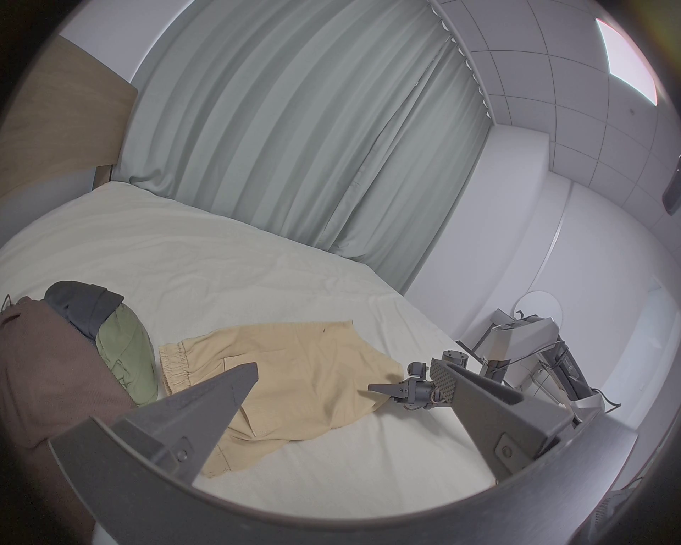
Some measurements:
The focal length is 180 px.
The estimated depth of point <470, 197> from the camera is 1840 millimeters.
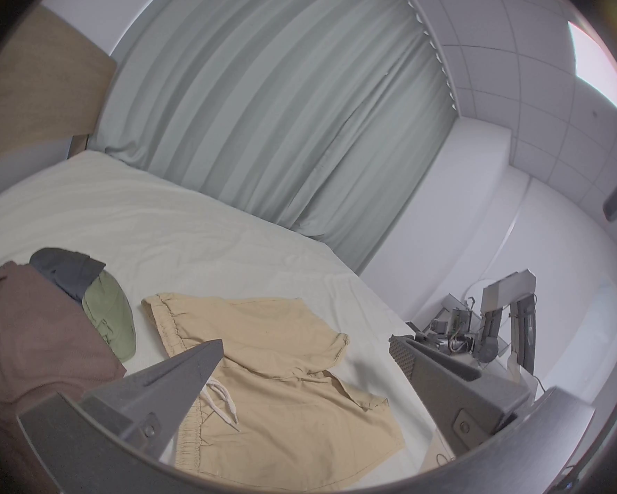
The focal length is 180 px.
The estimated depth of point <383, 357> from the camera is 559 millimeters.
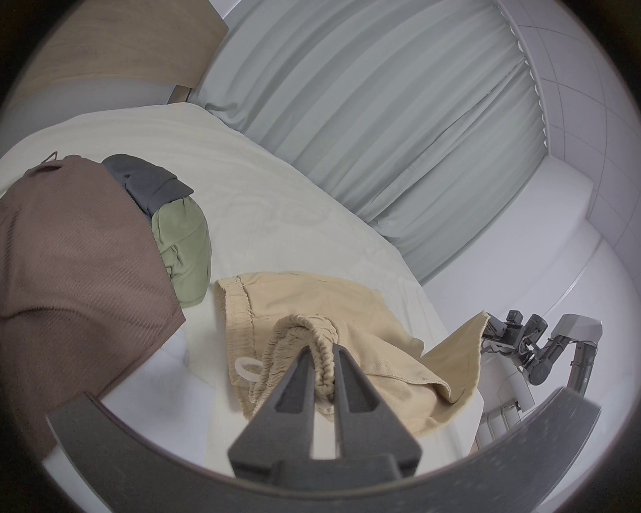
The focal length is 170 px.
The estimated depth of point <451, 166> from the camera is 1078 millimeters.
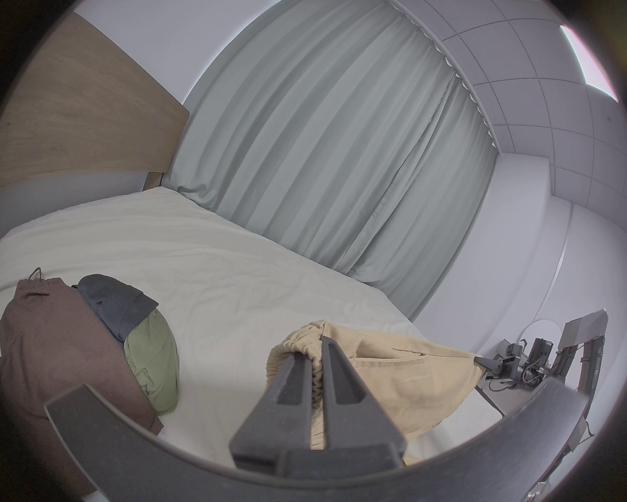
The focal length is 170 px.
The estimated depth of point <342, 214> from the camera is 1235 millimeters.
